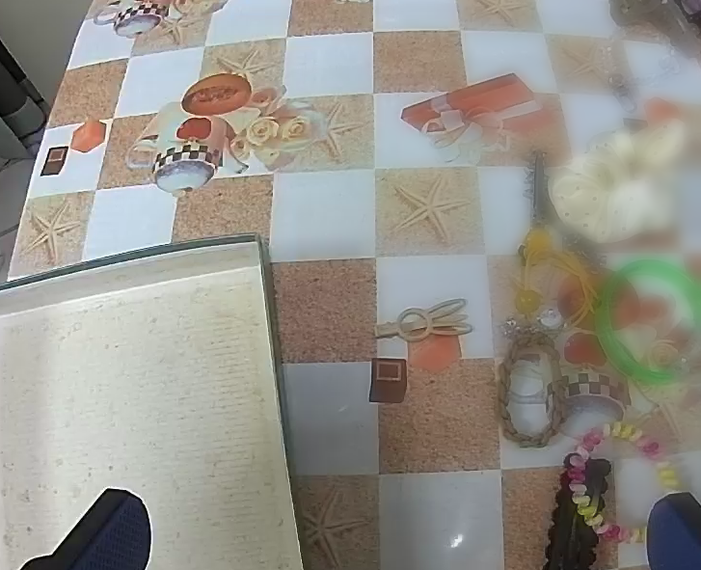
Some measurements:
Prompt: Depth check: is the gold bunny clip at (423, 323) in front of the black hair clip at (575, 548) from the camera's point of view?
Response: no

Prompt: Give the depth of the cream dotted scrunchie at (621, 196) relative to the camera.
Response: 31.8cm

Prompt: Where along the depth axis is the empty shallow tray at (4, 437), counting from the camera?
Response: 33.0cm

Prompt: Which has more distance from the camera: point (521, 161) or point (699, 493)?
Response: point (521, 161)

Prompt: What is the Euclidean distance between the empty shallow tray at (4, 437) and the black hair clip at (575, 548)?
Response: 35.2cm

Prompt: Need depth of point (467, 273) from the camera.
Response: 35.0cm

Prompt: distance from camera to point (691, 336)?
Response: 32.2cm

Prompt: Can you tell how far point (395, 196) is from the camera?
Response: 37.3cm

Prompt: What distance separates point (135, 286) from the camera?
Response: 36.2cm

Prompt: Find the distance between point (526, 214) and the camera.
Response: 36.1cm

